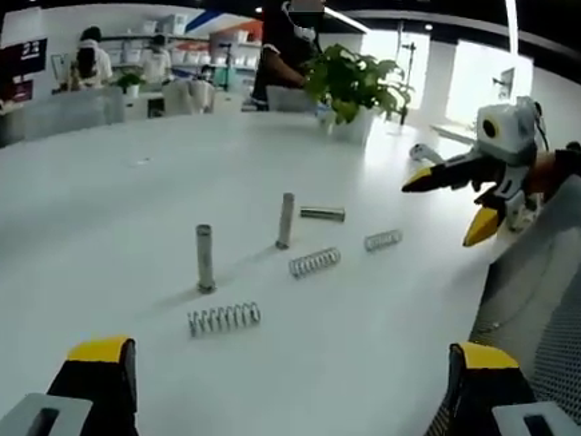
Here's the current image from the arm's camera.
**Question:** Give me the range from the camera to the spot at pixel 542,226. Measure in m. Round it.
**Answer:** It's roughly 0.25 metres from the lens.

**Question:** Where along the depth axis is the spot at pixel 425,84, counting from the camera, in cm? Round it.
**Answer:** 438 centimetres.

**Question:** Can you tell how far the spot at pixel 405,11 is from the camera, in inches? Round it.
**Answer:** Close to 153 inches.

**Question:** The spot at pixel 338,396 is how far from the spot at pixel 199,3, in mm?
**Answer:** Roughly 5709 millimetres in a straight line.

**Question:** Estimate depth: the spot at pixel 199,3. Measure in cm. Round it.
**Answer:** It's 385 centimetres away.

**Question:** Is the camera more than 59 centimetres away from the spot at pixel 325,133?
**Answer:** Yep.

